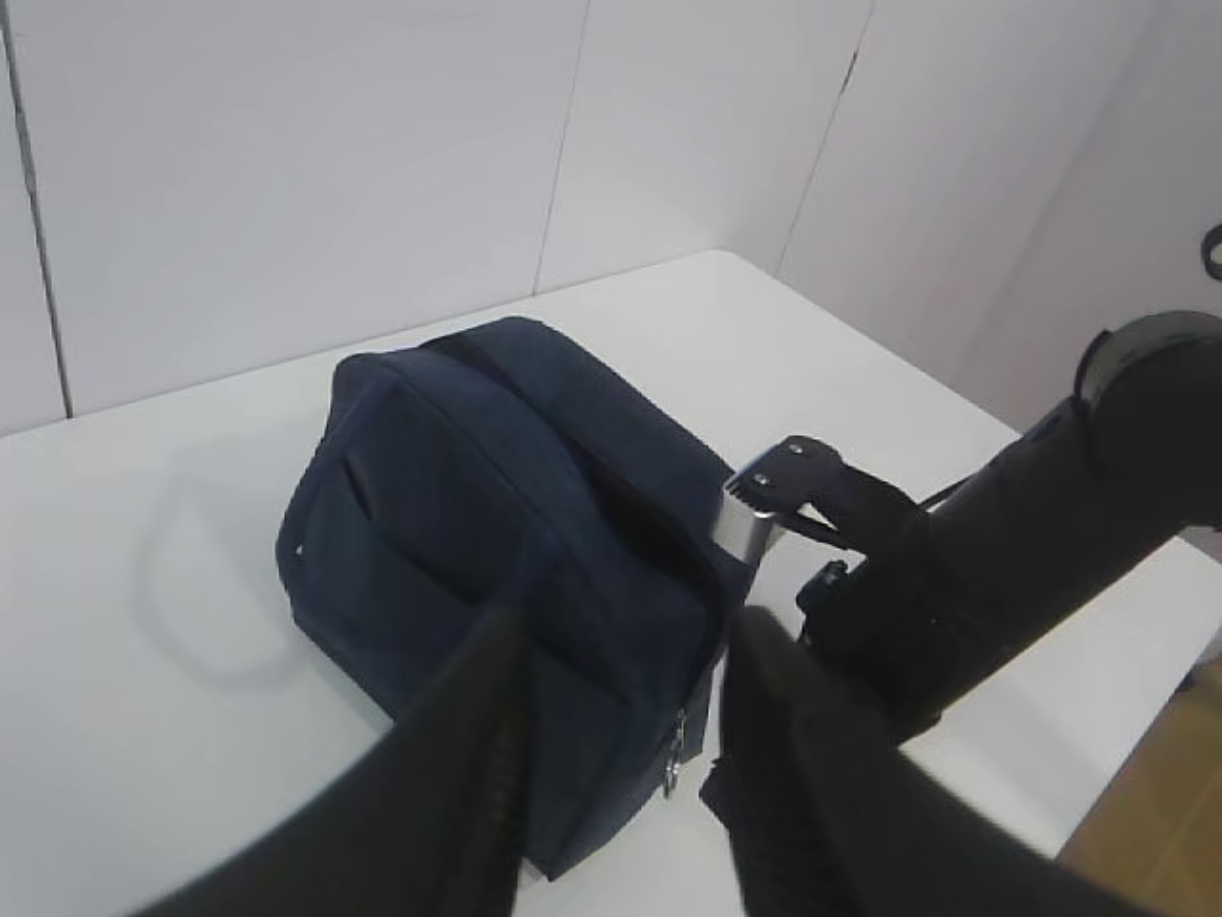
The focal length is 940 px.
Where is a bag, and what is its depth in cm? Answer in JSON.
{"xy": [485, 447], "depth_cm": 39.6}
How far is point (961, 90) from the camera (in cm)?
107.4
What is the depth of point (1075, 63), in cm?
121.4
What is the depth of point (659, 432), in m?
0.446
